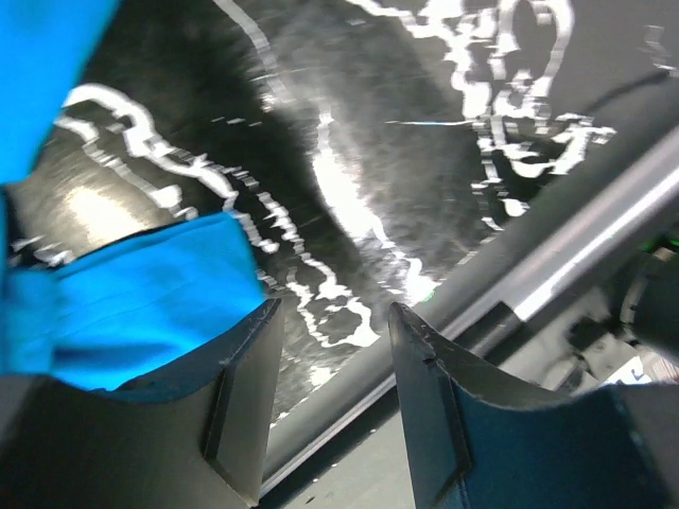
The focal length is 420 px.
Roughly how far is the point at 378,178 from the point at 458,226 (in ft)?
0.140

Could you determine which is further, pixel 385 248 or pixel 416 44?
pixel 385 248

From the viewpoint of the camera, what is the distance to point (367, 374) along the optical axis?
20.6 centimetres

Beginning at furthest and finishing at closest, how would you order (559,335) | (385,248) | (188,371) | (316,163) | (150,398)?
(559,335) > (385,248) > (316,163) > (188,371) > (150,398)

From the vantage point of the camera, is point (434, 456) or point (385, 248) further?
point (385, 248)

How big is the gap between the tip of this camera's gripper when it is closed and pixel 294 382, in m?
0.050

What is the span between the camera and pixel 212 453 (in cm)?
7.2

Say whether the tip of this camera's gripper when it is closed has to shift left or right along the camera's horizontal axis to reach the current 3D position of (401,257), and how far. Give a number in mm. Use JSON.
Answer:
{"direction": "right", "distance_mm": 27}

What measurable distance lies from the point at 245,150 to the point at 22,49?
0.061 m

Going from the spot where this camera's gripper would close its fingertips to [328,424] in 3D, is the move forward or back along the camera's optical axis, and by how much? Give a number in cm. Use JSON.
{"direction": "forward", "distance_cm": 6.2}

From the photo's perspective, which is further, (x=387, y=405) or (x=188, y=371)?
(x=387, y=405)

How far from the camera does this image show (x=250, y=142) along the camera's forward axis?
0.441 ft

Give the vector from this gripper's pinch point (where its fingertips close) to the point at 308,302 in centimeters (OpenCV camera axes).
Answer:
(-1.1, -0.2, 1.6)

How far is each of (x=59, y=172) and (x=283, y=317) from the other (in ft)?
0.286

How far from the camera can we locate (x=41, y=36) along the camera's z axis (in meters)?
0.104

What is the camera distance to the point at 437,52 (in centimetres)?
13.9

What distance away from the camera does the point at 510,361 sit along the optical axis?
0.197 metres

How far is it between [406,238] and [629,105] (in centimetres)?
10.9

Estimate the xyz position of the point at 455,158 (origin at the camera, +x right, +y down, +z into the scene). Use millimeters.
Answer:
(44, -38, 158)

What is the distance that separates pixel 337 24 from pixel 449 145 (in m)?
0.058

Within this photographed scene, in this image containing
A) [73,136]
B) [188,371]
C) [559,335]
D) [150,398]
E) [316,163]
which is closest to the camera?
[150,398]

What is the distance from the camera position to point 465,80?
14.6 cm

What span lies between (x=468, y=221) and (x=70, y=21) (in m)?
0.146

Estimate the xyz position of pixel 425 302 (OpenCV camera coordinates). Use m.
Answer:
(0.040, 0.021, 0.194)

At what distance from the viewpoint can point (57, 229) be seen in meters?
0.129

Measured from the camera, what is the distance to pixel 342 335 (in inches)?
6.96

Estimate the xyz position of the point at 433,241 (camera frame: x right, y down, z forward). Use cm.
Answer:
(3.8, -0.7, 17.0)
